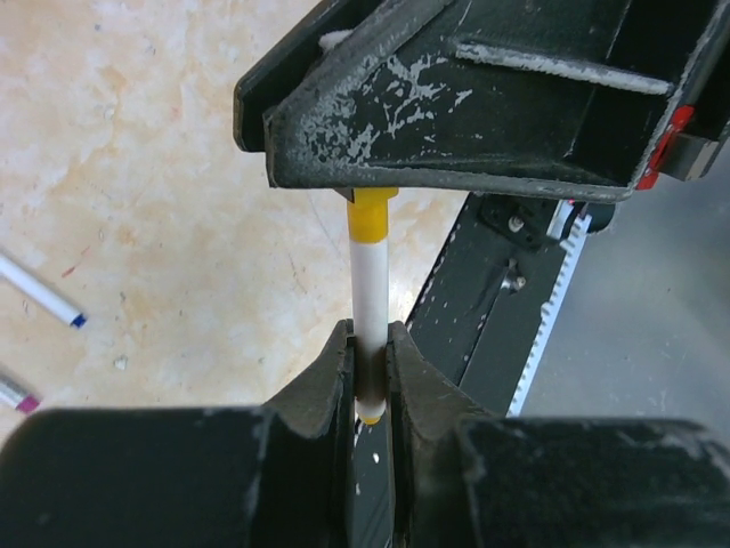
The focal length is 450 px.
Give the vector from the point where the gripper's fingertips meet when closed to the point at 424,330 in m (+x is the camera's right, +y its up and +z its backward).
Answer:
(0.043, -0.027, -0.218)

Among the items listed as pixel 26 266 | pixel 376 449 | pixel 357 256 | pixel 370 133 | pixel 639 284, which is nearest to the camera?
pixel 370 133

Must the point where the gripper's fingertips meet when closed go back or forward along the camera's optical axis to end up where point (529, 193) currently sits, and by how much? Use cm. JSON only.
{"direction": "back", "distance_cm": 5.7}

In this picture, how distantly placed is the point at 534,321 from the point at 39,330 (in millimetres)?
377

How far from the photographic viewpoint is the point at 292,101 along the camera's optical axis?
67 millimetres

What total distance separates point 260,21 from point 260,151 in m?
0.329

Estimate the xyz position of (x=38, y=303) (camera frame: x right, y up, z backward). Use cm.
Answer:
(-20.8, -1.8, -27.5)

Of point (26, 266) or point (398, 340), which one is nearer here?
point (398, 340)

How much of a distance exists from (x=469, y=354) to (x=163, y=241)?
25.3cm

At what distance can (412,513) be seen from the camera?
6.4 centimetres

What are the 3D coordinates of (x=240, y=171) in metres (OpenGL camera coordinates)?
(-0.098, 0.077, -0.332)

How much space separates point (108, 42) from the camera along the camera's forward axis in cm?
31.1

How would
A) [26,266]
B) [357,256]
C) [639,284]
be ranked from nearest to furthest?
[357,256], [26,266], [639,284]

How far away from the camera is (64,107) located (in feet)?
0.969

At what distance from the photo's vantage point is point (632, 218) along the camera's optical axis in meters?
0.470

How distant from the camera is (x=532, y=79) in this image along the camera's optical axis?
0.086 meters

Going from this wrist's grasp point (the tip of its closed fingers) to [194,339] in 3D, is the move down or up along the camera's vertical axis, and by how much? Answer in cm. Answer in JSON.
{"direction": "down", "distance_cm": 2.5}

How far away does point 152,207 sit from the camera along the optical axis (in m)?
0.307

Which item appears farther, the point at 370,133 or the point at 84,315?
the point at 84,315

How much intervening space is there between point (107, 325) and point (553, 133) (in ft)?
0.956

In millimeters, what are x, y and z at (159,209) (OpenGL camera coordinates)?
(-147, 45, -308)

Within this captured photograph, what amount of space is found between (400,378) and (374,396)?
0.120ft

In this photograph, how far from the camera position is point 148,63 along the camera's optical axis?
1.046ft

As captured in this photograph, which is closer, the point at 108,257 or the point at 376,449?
the point at 108,257

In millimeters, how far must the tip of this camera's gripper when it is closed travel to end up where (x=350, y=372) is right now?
46

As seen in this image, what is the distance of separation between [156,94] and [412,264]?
23.1cm

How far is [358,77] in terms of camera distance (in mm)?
69
